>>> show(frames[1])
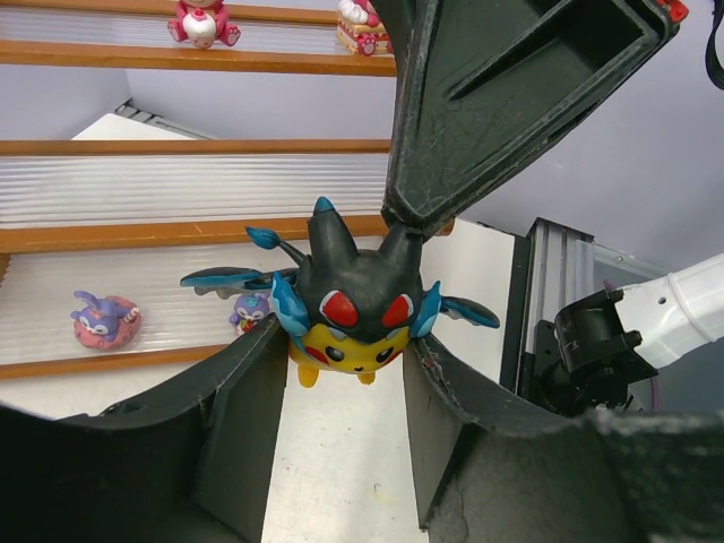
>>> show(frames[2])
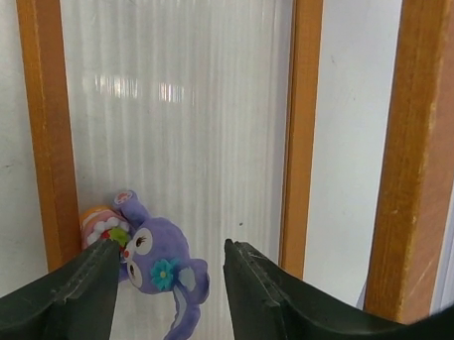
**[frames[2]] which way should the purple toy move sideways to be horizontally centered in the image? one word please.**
Right

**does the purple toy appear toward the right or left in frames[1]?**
Left

